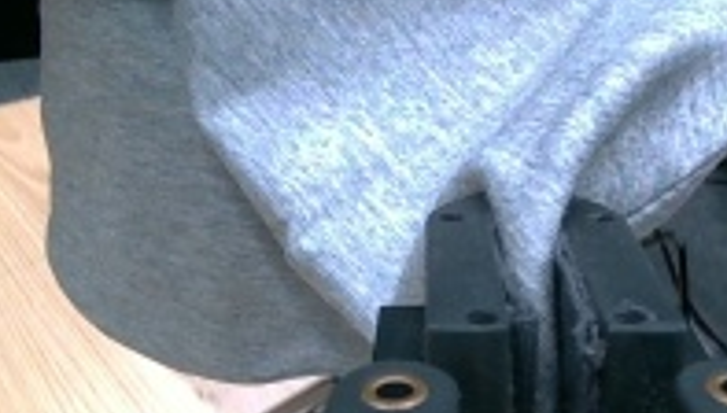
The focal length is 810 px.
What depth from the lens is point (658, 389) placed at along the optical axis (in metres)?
0.073

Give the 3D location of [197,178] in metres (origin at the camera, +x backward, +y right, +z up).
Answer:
(-0.198, -0.039, 0.007)

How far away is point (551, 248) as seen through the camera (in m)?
0.093

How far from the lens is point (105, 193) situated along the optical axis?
0.211 meters

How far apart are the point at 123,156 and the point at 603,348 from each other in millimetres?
158

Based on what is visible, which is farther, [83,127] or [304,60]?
[83,127]

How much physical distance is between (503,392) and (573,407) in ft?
0.035

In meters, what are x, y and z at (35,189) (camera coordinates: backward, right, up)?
(-0.520, -0.200, 0.010)

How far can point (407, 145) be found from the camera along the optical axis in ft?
0.553

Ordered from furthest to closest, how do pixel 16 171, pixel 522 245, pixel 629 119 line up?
pixel 16 171 > pixel 629 119 > pixel 522 245

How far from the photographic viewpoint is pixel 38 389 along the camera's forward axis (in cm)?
41.6

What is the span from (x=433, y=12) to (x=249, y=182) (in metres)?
0.055

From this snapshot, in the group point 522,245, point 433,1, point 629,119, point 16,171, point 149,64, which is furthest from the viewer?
point 16,171

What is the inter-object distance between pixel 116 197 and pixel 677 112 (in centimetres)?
14.3

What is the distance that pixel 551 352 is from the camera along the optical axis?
88 millimetres

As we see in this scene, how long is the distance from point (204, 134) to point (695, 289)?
147.2cm

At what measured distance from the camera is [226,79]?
0.611ft

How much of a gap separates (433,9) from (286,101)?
0.039m

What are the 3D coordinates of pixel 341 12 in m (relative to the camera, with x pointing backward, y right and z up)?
(-0.181, -0.004, 0.043)

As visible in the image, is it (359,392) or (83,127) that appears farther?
(83,127)

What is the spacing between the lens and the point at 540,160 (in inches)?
3.91

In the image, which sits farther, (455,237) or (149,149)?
(149,149)

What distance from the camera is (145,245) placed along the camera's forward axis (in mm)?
209
